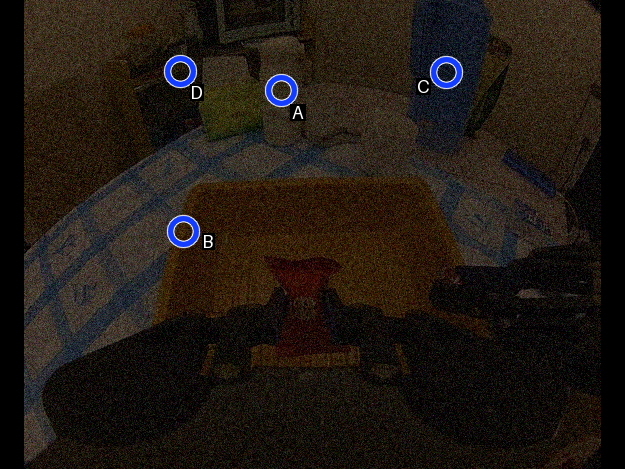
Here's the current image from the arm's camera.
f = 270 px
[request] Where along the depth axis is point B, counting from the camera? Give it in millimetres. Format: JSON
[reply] {"answer_mm": 245}
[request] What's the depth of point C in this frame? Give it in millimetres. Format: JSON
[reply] {"answer_mm": 358}
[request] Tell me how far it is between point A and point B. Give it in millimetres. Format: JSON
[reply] {"answer_mm": 270}
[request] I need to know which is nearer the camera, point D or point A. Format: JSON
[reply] {"answer": "point A"}
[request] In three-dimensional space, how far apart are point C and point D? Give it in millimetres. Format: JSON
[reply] {"answer_mm": 809}
